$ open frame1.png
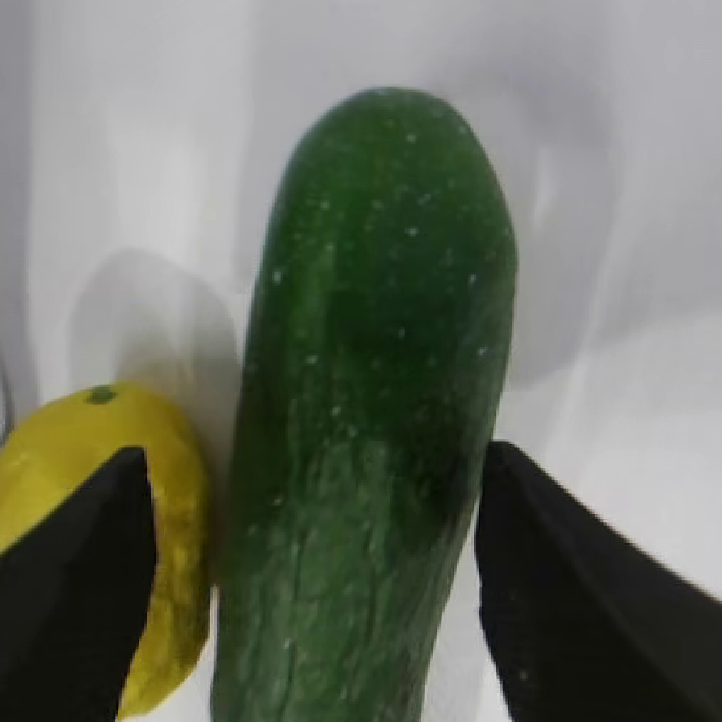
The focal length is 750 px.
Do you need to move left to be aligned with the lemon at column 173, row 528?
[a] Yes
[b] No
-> [a]
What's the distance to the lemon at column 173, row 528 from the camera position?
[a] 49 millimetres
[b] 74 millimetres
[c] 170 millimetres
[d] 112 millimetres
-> [c]
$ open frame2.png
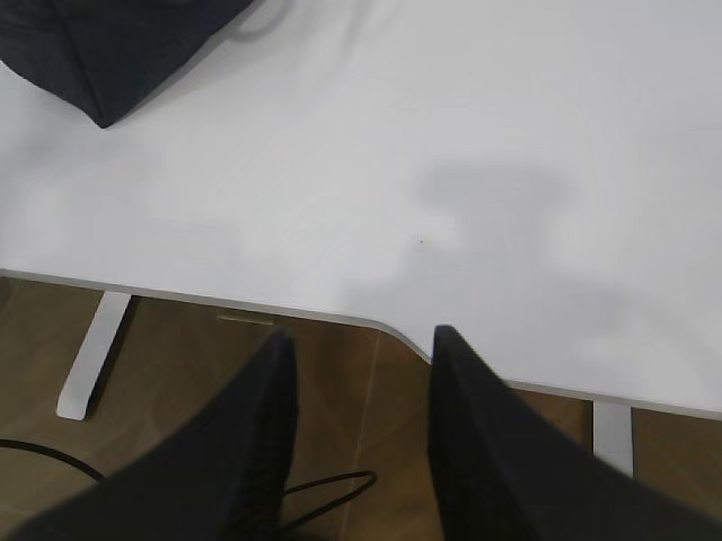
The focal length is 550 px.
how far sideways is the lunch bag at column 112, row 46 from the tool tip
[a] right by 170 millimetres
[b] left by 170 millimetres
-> [b]
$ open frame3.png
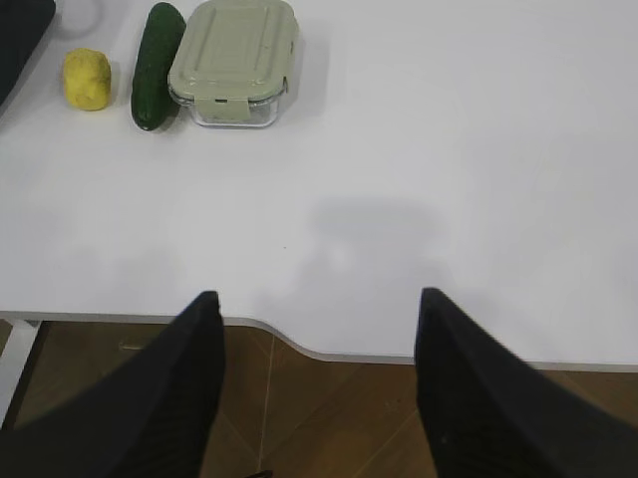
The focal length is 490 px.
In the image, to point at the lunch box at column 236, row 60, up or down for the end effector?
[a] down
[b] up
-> [b]
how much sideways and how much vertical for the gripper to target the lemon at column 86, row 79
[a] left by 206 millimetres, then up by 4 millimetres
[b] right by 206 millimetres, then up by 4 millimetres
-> [a]
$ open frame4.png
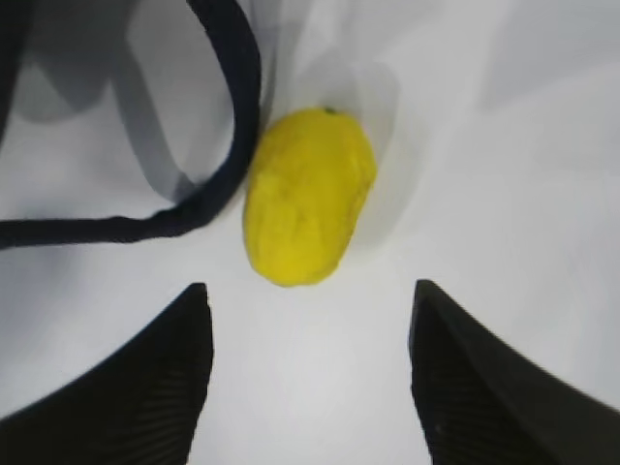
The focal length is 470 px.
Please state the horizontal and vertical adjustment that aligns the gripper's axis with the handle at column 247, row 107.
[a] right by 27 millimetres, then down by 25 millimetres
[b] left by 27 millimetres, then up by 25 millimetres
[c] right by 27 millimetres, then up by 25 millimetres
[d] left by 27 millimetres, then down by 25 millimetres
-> [b]
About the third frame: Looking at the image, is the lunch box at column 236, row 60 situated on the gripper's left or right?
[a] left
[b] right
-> [a]
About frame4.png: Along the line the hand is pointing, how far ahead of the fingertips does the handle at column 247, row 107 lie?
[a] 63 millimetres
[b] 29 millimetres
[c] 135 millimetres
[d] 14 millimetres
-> [c]
